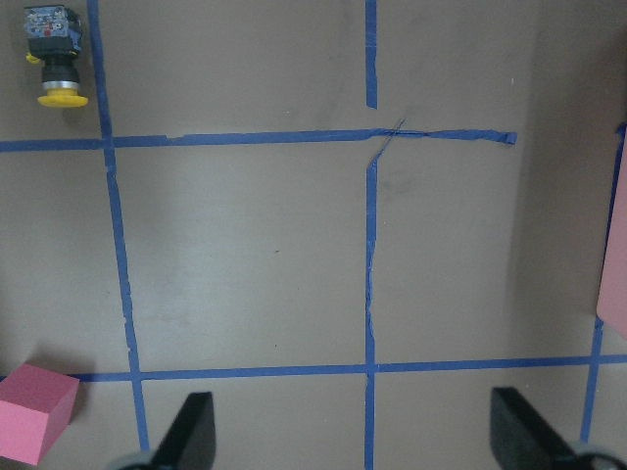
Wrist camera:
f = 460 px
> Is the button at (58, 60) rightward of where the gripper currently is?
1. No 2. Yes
1
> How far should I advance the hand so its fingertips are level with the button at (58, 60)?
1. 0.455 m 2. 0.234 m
2
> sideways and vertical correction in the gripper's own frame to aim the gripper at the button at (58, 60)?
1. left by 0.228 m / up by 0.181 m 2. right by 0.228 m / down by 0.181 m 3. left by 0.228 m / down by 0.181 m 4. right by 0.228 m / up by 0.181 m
1
